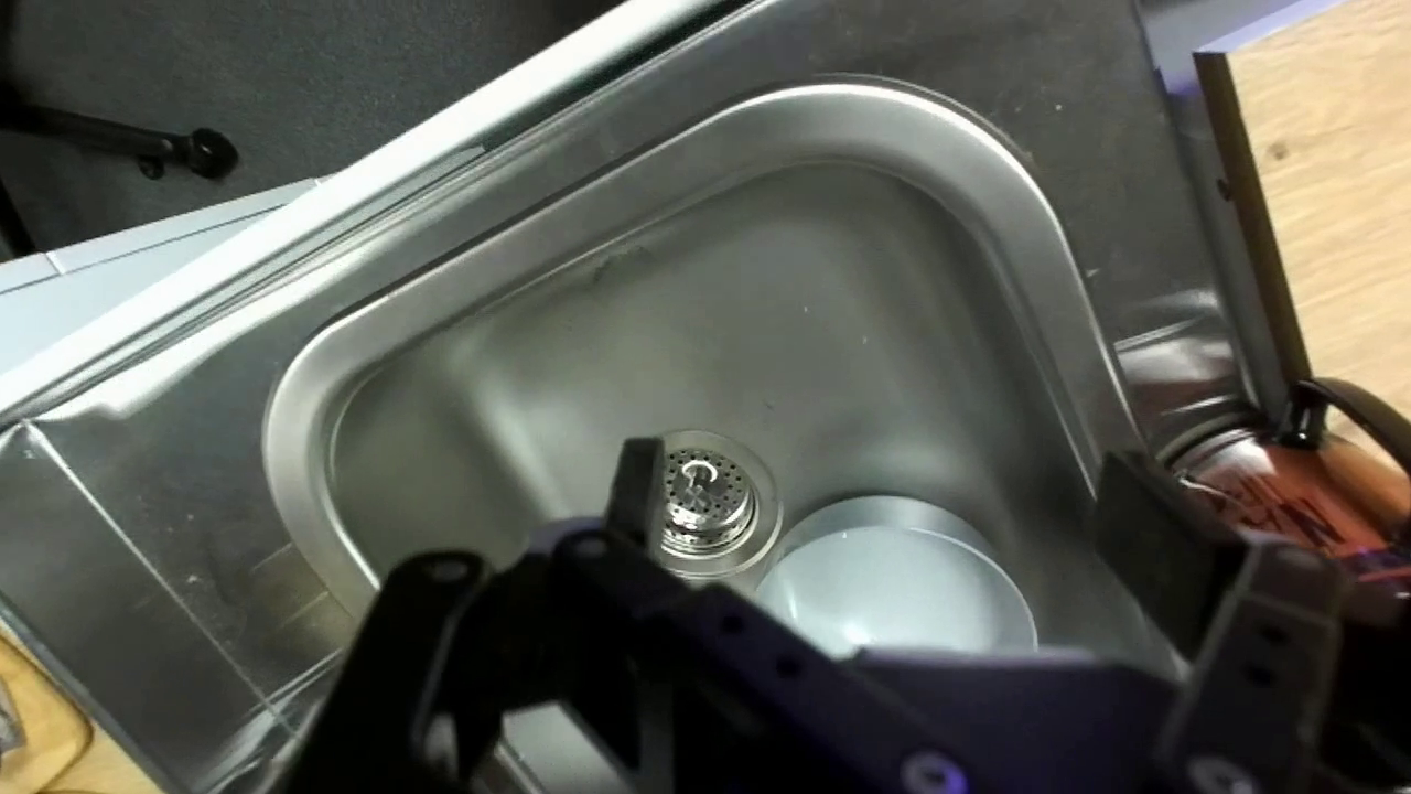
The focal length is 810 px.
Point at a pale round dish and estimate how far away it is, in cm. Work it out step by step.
Location: (892, 591)
Edge pixels: (764, 576), (1006, 572)
Apparent size = √((1006 − 764)² + (576 − 572)²) = 242 px
True size ≈ 15.0 cm
Depth = focal length × true size ÷ apparent size = 810 × 15.0 ÷ 242 = 50.2 cm
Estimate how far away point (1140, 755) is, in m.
0.081
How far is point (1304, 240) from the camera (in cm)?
29.7
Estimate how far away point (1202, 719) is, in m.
0.075
